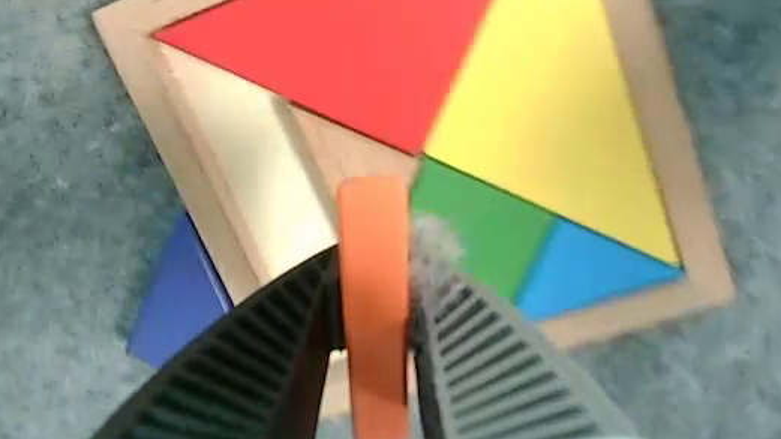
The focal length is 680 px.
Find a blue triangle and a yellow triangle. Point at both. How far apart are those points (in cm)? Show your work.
Blue triangle: pixel (582, 268), depth ≈ 17.1 cm
Yellow triangle: pixel (535, 120), depth ≈ 16.1 cm
Difference in the image plane ≈ 3.9 cm
Depth difference = 17.1 − 16.1 = 1.0 cm
Straight-line distance = √(difference in the image plane² + depth difference²) = √(3.9² + 1.0²) = 4.0 cm
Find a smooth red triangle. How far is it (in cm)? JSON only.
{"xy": [363, 36], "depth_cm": 15.9}
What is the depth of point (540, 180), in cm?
16.5
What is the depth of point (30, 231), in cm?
18.9
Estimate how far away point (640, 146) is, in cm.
16.2
